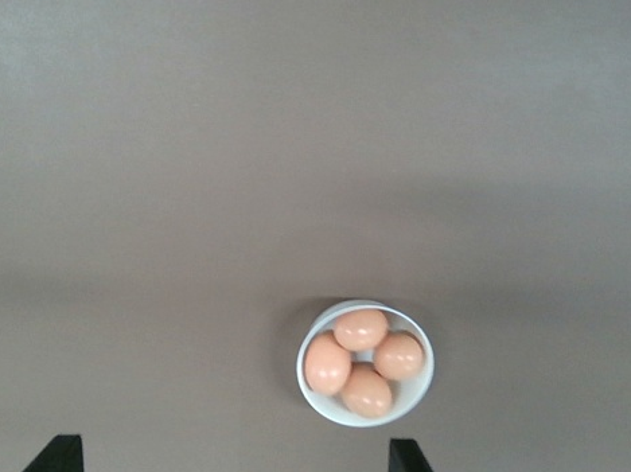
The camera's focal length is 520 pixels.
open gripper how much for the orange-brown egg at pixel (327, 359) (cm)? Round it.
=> 4 cm
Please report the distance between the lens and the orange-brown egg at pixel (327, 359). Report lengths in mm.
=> 468 mm
